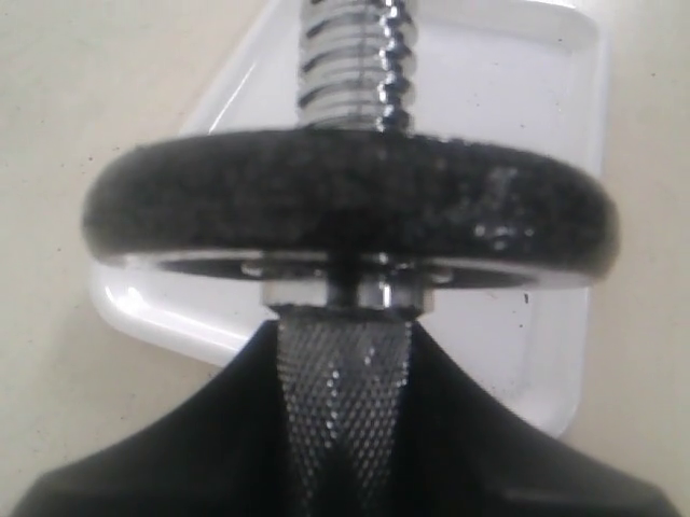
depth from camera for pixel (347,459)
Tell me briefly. 8.3 cm from the camera.
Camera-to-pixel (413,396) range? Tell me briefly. I'd say 8.5 cm.
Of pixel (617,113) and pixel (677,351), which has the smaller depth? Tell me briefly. Pixel (677,351), by the look of it.
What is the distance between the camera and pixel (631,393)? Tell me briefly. Depth: 18.6 cm.
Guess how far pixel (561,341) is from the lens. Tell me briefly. About 19.9 cm from the camera.
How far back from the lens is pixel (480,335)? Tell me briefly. Roughly 20.5 cm from the viewpoint.
